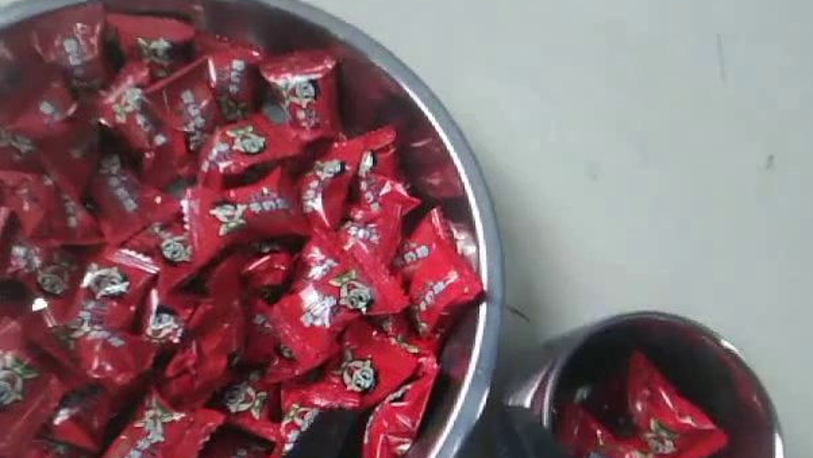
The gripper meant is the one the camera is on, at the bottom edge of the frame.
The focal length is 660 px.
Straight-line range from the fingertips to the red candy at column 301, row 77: 186 millimeters.
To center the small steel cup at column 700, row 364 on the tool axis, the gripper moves 81 millimeters right and 21 millimeters down.
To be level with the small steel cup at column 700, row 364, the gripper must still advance 73 millimeters.
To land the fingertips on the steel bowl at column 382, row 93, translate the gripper 16 millimeters left, 48 millimeters up and 166 millimeters forward.
